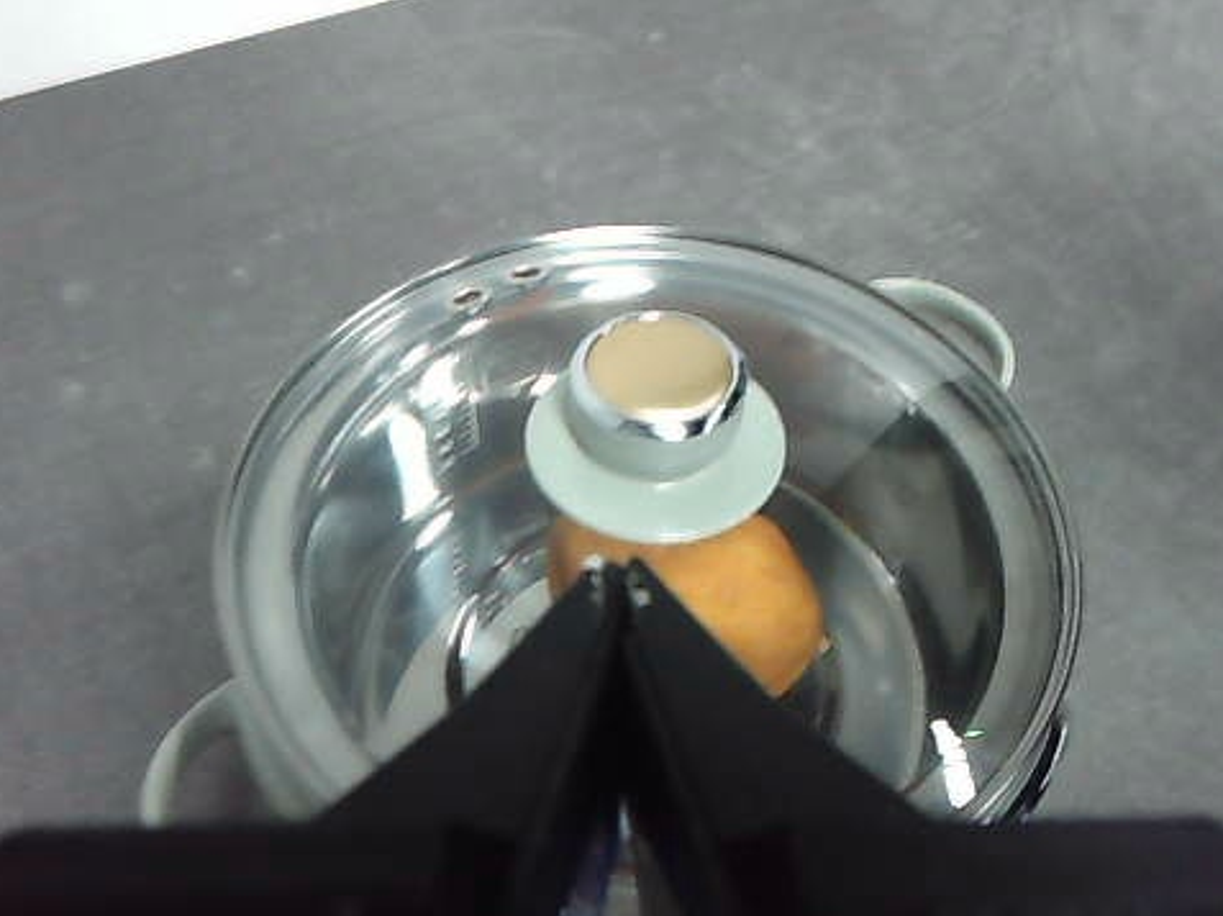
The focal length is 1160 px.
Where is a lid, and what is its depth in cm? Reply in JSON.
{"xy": [388, 509], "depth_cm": 38.4}
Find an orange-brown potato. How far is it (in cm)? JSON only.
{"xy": [742, 581], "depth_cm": 35.6}
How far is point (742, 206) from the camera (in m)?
0.65
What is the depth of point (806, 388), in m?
0.41
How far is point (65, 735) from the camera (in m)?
0.43
